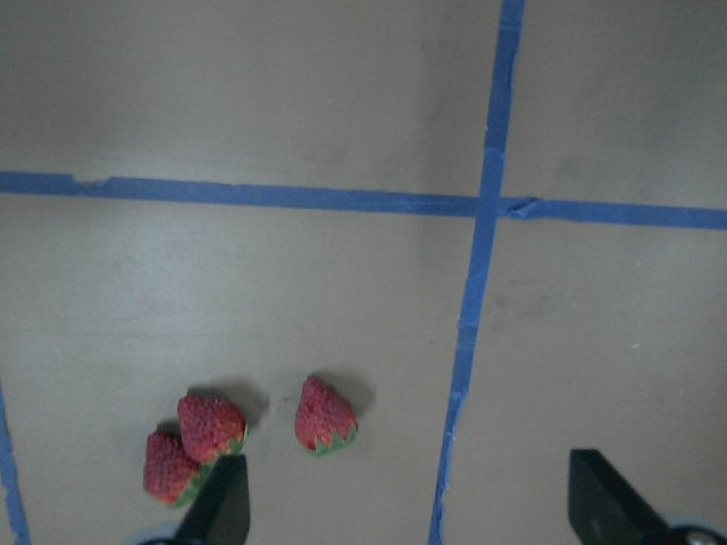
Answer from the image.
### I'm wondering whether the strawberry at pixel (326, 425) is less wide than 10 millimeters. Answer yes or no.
no

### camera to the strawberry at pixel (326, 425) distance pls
25.7 centimeters

